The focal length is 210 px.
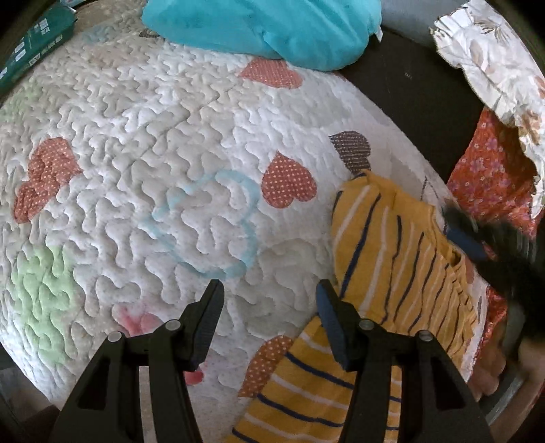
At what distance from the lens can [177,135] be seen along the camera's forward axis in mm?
169

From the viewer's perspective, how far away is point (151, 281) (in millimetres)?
130

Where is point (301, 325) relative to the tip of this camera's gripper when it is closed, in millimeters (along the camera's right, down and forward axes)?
(26, 44, 30)

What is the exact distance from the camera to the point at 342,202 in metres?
0.19

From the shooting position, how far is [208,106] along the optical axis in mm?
190

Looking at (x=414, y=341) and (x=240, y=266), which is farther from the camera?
(x=240, y=266)

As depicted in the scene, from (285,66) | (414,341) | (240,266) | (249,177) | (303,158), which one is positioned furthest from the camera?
(285,66)

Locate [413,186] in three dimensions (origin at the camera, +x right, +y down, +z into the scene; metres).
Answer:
(0.231, -0.072, 0.280)

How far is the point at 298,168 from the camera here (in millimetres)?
210

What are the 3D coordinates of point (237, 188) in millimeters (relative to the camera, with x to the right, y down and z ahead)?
(-29, -36, 179)

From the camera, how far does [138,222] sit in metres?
0.14

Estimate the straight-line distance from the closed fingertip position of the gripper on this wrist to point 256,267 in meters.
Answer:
0.04

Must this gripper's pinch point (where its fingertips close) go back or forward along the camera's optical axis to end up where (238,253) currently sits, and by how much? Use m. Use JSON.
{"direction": "forward", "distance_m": 0.032}

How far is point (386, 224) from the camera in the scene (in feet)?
0.62

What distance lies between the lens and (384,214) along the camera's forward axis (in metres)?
0.19

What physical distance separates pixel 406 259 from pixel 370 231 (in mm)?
58

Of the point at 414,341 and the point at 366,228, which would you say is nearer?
the point at 414,341

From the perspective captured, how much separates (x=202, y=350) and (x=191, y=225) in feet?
0.34

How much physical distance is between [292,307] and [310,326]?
2.2cm

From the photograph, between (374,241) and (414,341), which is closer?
(414,341)

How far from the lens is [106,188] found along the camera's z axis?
132 mm

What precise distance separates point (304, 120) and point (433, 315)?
12.21 inches

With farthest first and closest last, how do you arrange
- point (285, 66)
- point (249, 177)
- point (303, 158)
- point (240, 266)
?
1. point (285, 66)
2. point (303, 158)
3. point (249, 177)
4. point (240, 266)

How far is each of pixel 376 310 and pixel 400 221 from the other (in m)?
0.11

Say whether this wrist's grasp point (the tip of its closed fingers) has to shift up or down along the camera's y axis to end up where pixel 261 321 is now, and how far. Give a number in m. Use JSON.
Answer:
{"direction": "down", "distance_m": 0.035}

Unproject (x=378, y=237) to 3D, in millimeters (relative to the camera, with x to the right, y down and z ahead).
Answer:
(99, 6, 176)

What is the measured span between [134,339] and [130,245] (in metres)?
0.09
